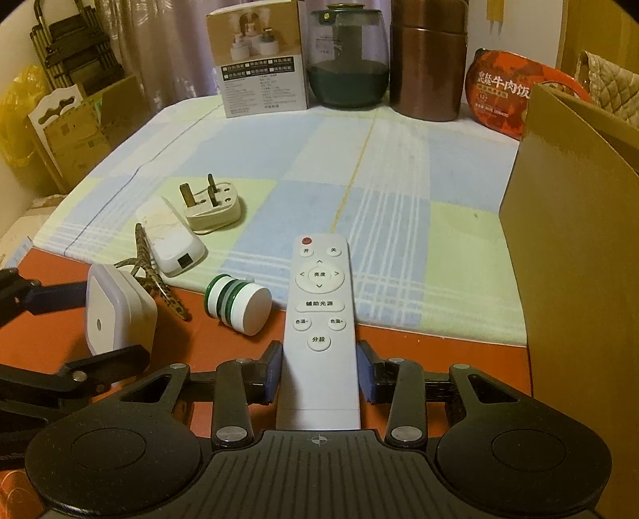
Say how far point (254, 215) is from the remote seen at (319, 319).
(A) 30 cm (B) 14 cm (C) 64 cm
B
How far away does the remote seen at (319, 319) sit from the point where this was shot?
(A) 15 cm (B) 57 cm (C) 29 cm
A
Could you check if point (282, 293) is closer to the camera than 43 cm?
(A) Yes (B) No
A
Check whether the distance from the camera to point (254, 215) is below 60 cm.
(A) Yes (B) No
A
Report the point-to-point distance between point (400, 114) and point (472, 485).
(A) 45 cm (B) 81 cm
A
